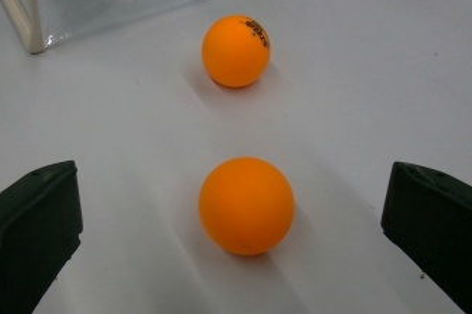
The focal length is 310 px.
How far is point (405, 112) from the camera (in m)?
0.18
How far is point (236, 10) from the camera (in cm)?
23.3
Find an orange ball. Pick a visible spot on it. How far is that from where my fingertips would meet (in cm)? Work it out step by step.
Where the fingertips would meet: at (229, 176), depth ≈ 11.2 cm
Orange ball: at (246, 198), depth ≈ 11.4 cm
Ahead = object depth − fingertip depth = 11.4 − 11.2 = 0.2 cm
Right of the fingertips ≈ 0.6 cm
Down from the fingertips ≈ 0.8 cm
Distance = √(ahead² + right² + down²) = √(0.2² + 0.6² + 0.8²) = 1.0 cm
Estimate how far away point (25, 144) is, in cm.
16.6
